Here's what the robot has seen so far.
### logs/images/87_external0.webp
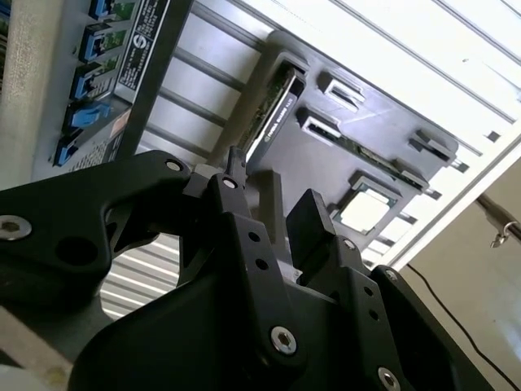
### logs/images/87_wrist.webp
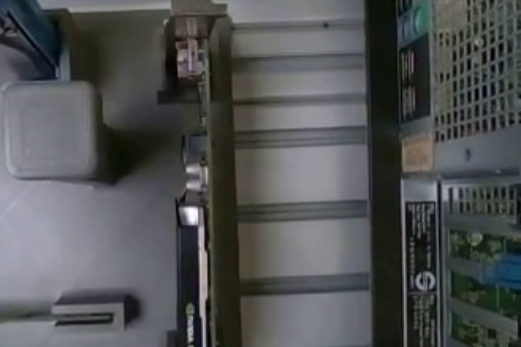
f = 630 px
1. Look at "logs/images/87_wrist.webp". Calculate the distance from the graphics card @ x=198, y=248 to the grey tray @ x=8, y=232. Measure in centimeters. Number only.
12.1
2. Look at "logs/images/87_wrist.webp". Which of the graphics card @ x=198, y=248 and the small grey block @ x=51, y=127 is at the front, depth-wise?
small grey block
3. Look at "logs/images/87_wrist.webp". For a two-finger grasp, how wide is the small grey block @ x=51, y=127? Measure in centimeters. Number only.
2.9
